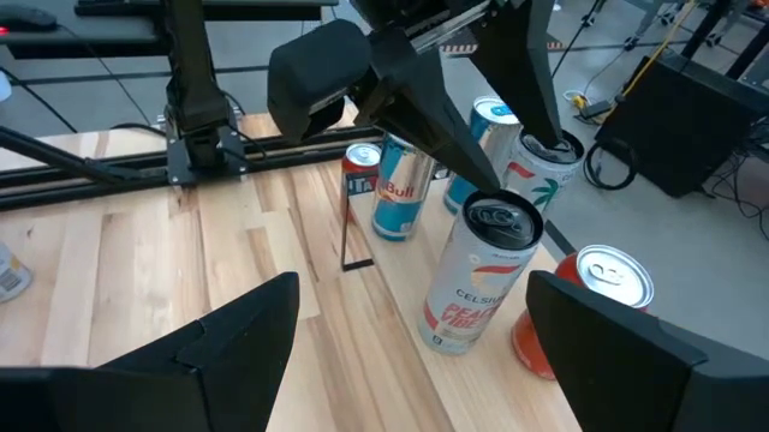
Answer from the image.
The red can at (598, 268) and the blue can at (404, 162): which one is nearer to the camera?
=> red can
how wide would u say the white can at (495, 235) is
Use inches. Number only.
=> 2.0
What is the distance between the blue can at (404, 162) and the white can at (495, 235), measured point to point, in inches? Number only.
=> 5.0
